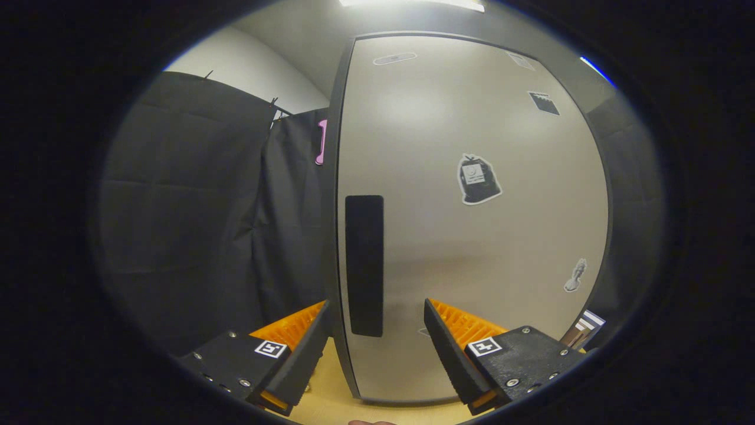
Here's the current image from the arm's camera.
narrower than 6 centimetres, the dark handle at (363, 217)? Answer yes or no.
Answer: yes
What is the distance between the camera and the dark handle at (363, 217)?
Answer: Looks like 0.159 metres.
